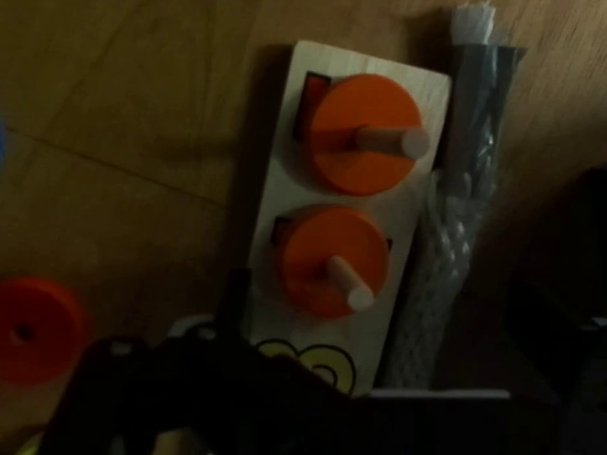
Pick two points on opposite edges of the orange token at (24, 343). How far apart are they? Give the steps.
True size ≈ 3.8 cm
Opposite edges: (13, 382), (43, 280)
Size in the image = √((43 − 13)² + (382 − 280)²) = 106 px
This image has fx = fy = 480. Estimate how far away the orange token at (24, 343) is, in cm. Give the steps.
Depth = focal length × true size ÷ size in the image = 480 × 3.8 ÷ 106 = 17.2 cm
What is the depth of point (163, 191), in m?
0.168
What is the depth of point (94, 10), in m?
0.154
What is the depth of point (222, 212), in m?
0.171
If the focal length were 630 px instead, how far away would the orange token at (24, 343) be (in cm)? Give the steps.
Depth = focal length × true size ÷ size in the image = 630 × 3.8 ÷ 106 = 22.6 cm
